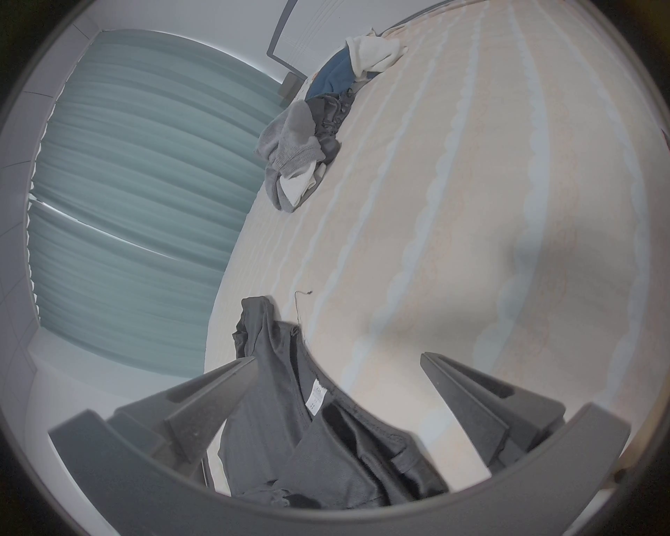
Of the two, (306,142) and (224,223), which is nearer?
(306,142)

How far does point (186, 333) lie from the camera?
1616 mm

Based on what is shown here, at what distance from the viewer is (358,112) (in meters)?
0.300

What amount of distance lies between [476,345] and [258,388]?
12.23 inches

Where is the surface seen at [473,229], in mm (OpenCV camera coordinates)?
(92, -25, 101)

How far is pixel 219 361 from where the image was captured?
59.9cm

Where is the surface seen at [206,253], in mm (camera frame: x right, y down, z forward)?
(-1147, -131, 1406)

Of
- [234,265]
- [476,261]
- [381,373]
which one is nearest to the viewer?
[476,261]

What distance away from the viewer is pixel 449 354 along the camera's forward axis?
92 mm

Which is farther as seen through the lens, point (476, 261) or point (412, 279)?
point (412, 279)

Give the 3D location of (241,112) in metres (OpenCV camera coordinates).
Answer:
(-0.732, -1.221, 1.053)

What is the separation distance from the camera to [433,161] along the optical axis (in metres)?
0.139

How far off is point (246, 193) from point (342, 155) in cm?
138.8

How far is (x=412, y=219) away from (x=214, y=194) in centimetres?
161.0

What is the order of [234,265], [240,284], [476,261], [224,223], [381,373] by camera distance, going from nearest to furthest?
[476,261]
[381,373]
[240,284]
[234,265]
[224,223]

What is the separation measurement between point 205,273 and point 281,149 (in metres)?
1.658

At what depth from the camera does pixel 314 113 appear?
327 millimetres

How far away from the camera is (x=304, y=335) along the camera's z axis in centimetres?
21.0

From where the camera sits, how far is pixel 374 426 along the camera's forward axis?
10.8cm

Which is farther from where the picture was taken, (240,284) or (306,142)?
(240,284)

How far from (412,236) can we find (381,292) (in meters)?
0.053

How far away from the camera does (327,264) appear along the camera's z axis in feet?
0.715

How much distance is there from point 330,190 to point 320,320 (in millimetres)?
194
